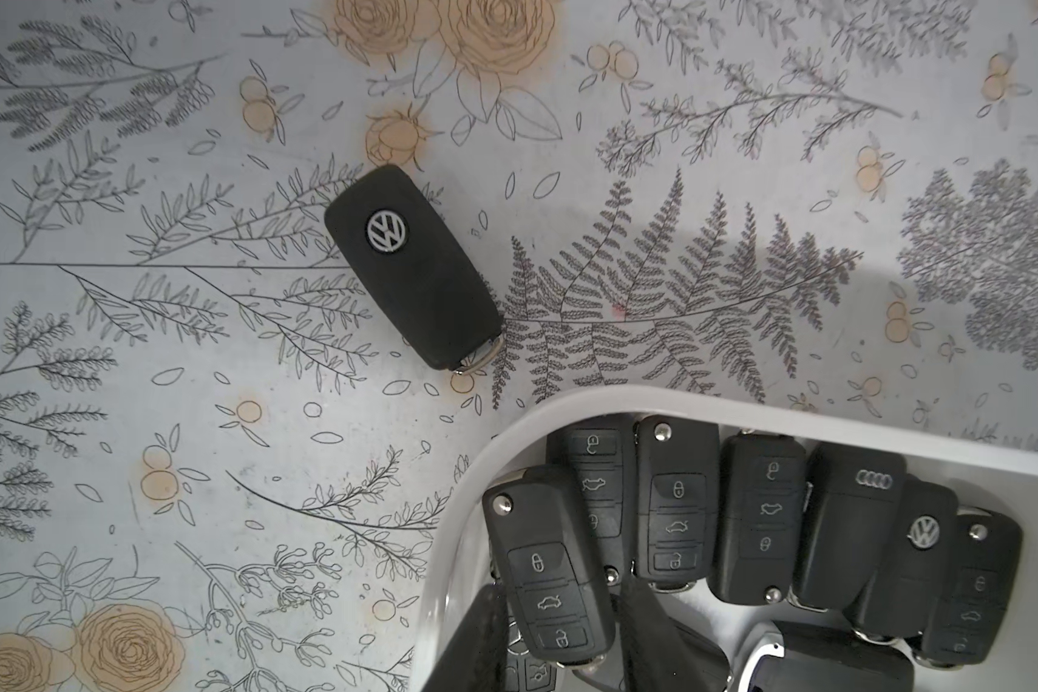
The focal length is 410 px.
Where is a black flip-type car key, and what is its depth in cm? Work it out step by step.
Location: (395, 241)
Edge pixels: (376, 302), (458, 245)
Span in pixels = √((458 - 376)² + (302 - 245)²) = 100 px
Actual span ≈ 3.3 cm
Depth = focal length × actual span / span in pixels = 410 × 3.3 / 100 = 13.5 cm
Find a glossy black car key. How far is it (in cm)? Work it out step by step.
Location: (678, 468)
Edge pixels: (638, 501), (718, 502)
Span in pixels = √((718 - 638)² + (502 - 501)²) = 80 px
Actual span ≈ 3.0 cm
Depth = focal length × actual span / span in pixels = 410 × 3.0 / 80 = 15.4 cm
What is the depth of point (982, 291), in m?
0.175
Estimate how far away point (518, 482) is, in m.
0.140
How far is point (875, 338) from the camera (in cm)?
17.3
